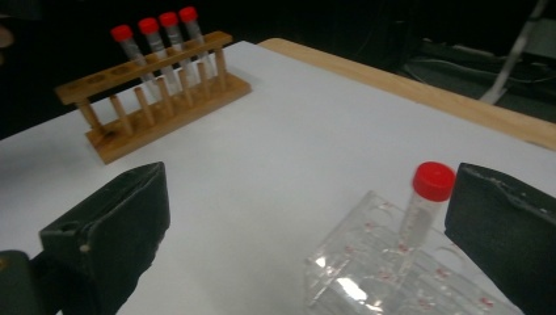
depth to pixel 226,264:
25.3 centimeters
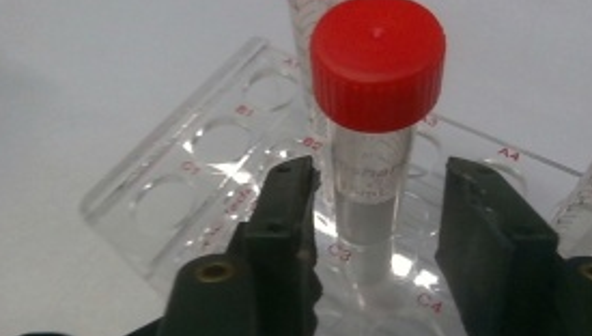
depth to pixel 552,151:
20.1 centimeters
